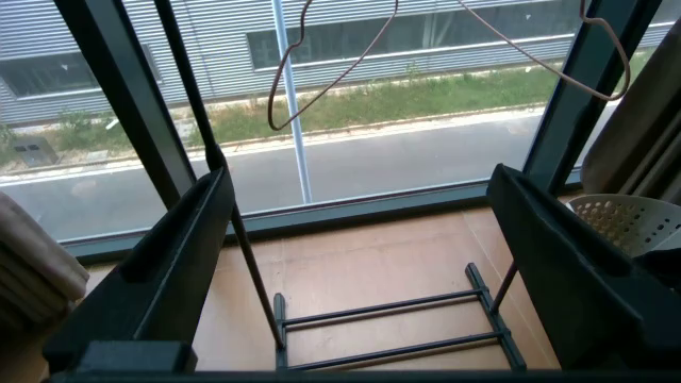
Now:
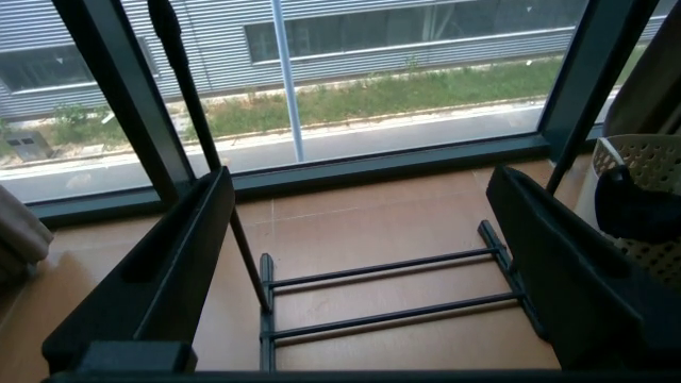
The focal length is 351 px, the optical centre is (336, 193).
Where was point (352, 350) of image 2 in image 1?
out of view
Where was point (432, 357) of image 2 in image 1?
out of view
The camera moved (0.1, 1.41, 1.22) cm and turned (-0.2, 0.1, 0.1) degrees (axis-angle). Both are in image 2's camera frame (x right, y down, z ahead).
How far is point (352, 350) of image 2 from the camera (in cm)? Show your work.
Same point in image 1: out of view, so can't triangulate
Depth: about 88.4 cm
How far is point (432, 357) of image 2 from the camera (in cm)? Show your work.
Same point in image 1: out of view, so can't triangulate
Depth: about 87.5 cm
